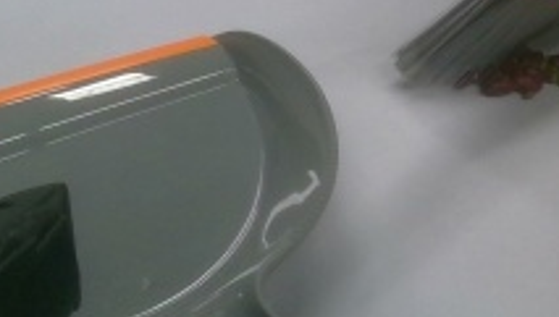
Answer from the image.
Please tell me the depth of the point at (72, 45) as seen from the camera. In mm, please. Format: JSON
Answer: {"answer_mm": 266}
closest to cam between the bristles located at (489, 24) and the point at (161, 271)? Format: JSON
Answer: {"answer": "point at (161, 271)"}
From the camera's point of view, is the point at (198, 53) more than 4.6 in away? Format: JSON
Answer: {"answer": true}
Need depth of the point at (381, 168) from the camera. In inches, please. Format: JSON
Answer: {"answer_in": 8.8}
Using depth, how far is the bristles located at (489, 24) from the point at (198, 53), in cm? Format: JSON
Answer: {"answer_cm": 13.1}
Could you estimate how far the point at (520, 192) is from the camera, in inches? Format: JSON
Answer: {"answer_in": 8.7}
